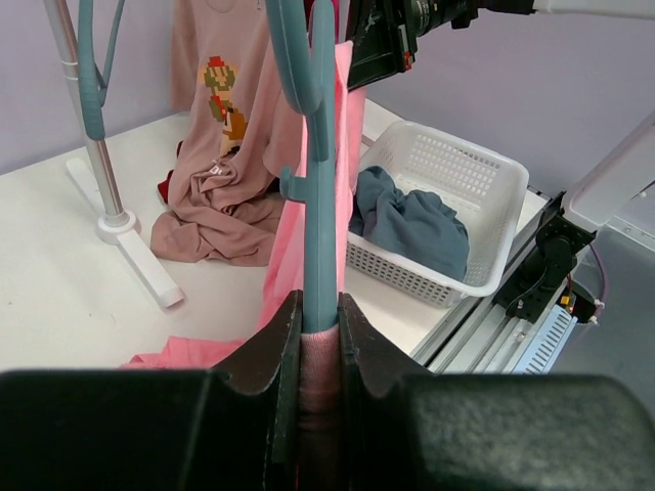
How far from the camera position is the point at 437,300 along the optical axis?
1.931 feet

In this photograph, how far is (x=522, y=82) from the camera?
0.822m

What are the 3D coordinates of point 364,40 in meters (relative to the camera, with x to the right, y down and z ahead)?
(0.040, -0.233, 0.441)

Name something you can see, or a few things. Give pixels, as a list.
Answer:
- hanger (319, 194)

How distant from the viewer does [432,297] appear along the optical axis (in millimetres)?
590

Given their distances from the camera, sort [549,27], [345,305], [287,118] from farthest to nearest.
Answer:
[549,27], [287,118], [345,305]

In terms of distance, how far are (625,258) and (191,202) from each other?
790 millimetres

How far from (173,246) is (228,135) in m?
0.190

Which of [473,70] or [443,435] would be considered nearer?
[443,435]

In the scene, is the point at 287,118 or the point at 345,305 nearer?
the point at 345,305

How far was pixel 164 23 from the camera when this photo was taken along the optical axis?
2.453ft

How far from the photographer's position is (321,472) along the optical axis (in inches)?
4.01

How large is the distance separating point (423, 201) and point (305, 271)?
49.9cm

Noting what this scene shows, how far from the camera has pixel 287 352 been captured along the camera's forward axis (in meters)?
0.088

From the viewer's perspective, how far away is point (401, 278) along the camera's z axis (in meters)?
0.587

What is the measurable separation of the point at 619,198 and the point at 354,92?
0.362 metres

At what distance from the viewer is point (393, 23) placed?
1.424 feet

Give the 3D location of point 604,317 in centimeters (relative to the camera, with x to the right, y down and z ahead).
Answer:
(44.8, 11.1, 64.1)
